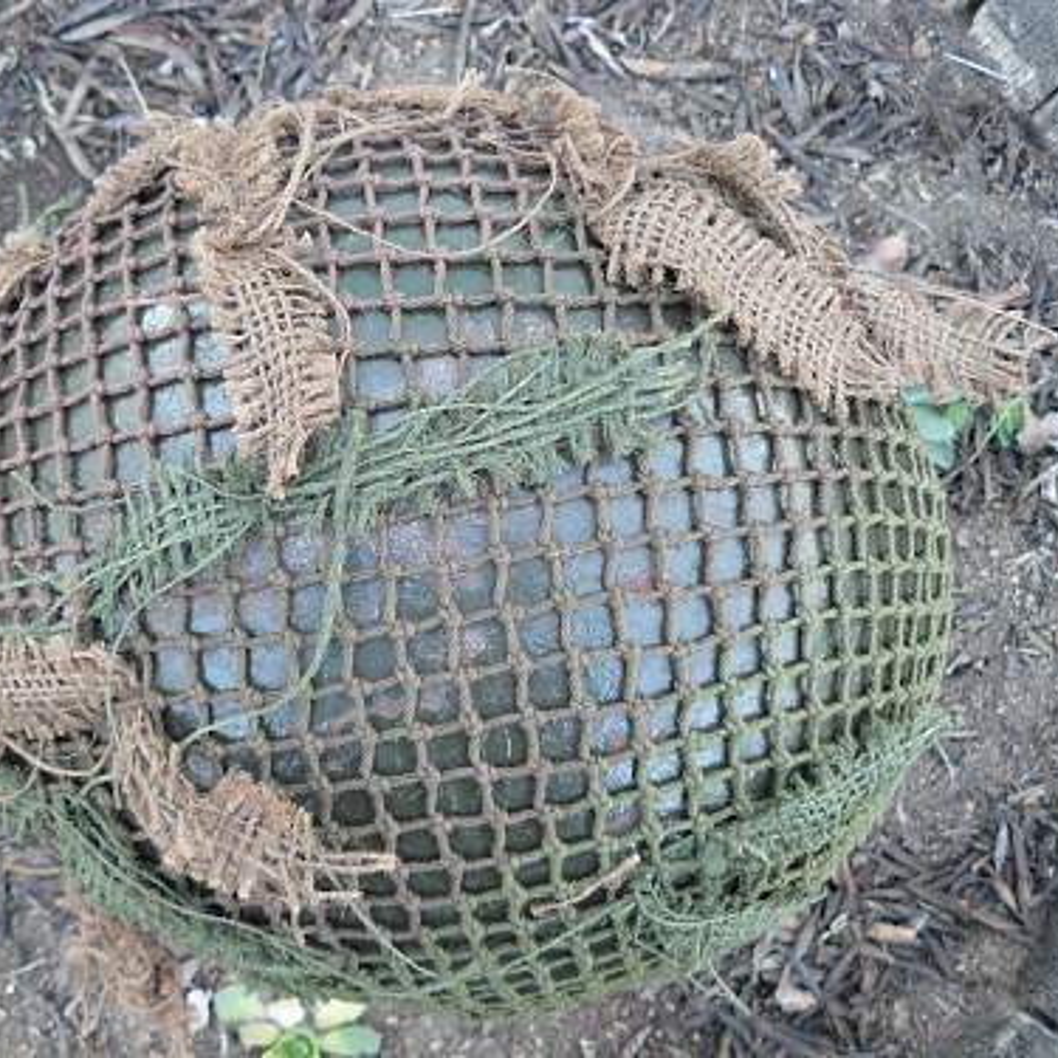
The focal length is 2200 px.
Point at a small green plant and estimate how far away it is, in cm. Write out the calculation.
Location: (960, 421)
Edge pixels: (915, 421), (1022, 424)
Apparent size = sqrt((1022 - 915)^2 + (424 - 421)^2) = 107 px
Actual size: about 4.1 cm
Depth = focal length * actual size / apparent size = 2200 * 4.1 / 107 = 84.3 cm
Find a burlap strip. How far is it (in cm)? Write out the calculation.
Location: (774, 269)
Edge pixels: (531, 117), (1005, 393)
Apparent size = sqrt((1005 - 531)^2 + (393 - 117)^2) = 548 px
Actual size: about 15.0 cm
Depth = focal length * actual size / apparent size = 2200 * 15.0 / 548 = 60.2 cm
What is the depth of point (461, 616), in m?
0.548
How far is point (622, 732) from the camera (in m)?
0.562
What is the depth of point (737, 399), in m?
0.579
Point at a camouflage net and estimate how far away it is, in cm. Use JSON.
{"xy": [438, 548], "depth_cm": 54.7}
